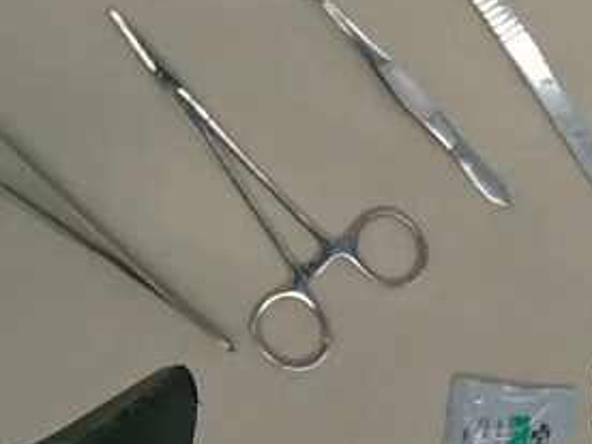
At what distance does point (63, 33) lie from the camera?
0.262 metres

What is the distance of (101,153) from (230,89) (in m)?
0.043

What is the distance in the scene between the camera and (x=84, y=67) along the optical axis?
26.4 centimetres

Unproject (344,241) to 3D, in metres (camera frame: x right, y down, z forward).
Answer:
(0.016, 0.006, 0.279)

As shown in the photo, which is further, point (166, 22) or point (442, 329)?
point (442, 329)

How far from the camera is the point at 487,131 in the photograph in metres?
0.277

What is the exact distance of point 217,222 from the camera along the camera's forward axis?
27.4cm

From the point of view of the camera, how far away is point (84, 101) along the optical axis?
0.266m

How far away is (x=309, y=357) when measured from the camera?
0.931 ft

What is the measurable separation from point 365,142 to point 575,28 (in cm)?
8.2

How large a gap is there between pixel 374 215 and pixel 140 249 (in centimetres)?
7.5

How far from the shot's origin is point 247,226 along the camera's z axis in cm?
27.6

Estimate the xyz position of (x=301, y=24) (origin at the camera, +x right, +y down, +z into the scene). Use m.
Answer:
(0.002, -0.062, 0.267)

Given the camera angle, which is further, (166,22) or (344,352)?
(344,352)

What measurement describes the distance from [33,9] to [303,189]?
95 mm

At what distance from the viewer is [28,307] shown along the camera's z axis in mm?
274

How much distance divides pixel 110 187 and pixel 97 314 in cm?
4.0

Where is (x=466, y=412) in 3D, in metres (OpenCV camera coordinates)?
(0.060, 0.068, 0.291)

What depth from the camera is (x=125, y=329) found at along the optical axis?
277 mm

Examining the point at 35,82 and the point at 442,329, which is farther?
the point at 442,329

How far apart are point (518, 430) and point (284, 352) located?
0.090m
